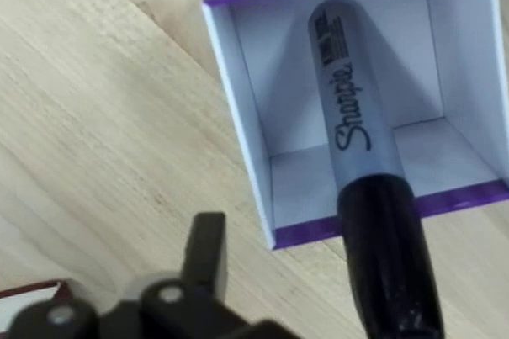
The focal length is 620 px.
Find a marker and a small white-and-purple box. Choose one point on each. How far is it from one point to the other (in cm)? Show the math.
Marker: pixel (373, 183), depth ≈ 17.6 cm
Small white-and-purple box: pixel (473, 60), depth ≈ 20.1 cm
Offset across the image ≈ 5.4 cm
Depth offset = 20.1 − 17.6 = 2.5 cm
Straight-line distance = √(offset across the image² + depth offset²) = √(5.4² + 2.5²) = 6.0 cm
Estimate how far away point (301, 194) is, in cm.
22.4
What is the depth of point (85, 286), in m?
0.29
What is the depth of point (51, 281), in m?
0.29
